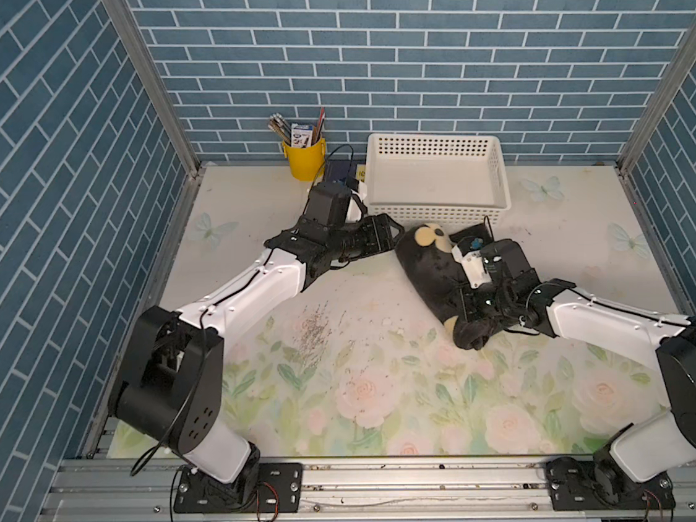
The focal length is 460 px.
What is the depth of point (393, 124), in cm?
116.1
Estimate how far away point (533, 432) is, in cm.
81.4
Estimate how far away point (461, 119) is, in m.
1.154
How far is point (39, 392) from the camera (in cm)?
72.6
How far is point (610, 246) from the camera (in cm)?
107.3
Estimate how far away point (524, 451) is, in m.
0.793
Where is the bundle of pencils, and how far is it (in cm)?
(276, 122), 107.4 cm
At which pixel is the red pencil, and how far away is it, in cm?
(322, 115), 112.9 cm
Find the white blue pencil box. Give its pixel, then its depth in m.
(302, 135), 1.071 m
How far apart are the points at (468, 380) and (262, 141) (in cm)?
78.8
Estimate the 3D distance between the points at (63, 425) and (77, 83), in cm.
59.5
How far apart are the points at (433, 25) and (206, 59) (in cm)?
51.1
